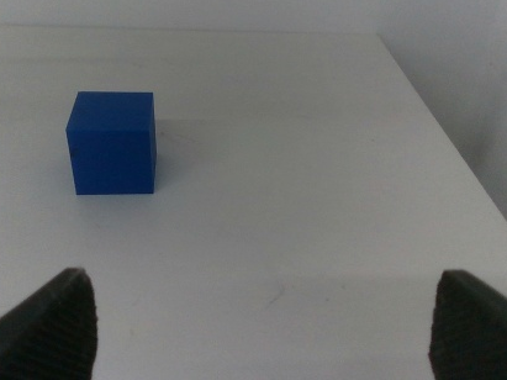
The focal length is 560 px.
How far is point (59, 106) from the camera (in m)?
0.48
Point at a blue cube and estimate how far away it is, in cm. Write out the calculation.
Pixel: (110, 131)
Edges: (109, 93), (112, 193)
Span in the image = √((112 − 109)² + (193 − 93)²) = 100 px
True span ≈ 6.9 cm
Distance from the camera = focal length × true span / span in the image = 560 × 6.9 / 100 = 38.6 cm
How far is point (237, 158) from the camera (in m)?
0.43
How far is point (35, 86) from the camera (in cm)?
50.6
